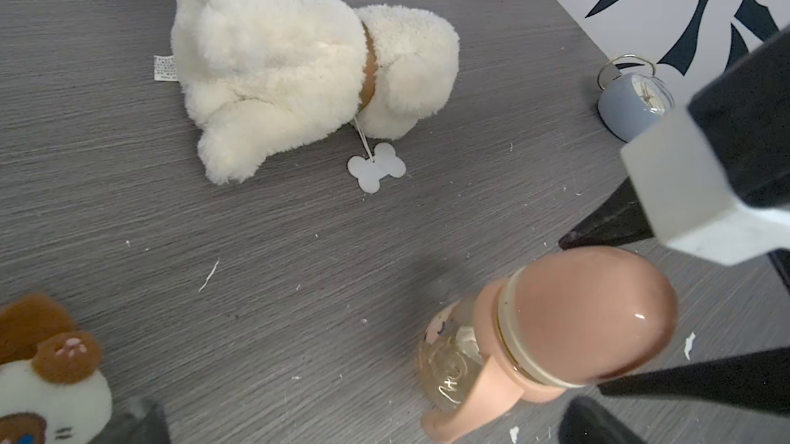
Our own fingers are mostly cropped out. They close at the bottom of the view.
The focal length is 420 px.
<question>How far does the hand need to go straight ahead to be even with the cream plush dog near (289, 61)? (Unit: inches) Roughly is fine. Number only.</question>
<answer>9</answer>
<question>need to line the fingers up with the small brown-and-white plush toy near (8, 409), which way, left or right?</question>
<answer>left</answer>
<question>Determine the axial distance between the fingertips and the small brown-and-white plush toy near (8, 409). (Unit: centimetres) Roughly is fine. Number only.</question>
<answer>6</answer>
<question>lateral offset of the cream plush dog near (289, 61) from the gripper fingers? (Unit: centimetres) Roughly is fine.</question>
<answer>5 left</answer>
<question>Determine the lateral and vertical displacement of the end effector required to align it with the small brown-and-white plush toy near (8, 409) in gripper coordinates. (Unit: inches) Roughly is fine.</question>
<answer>6 left; 3 down</answer>
